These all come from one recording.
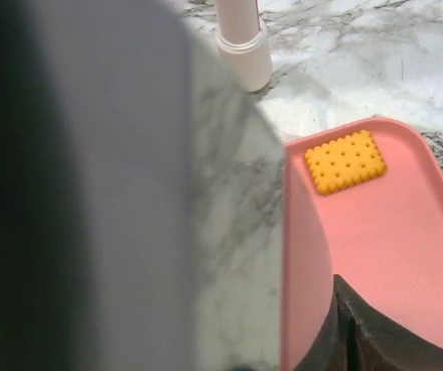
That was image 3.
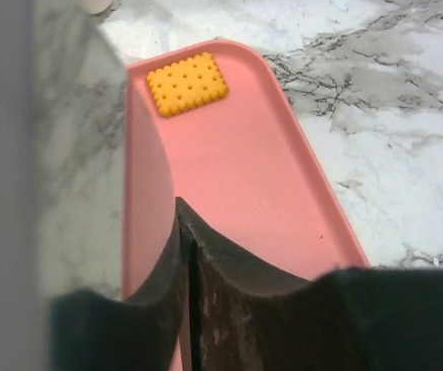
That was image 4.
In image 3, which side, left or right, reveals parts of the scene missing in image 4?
left
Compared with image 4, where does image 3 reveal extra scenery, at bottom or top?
top
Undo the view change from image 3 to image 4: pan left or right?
left
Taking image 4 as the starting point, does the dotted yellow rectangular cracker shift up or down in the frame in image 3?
down
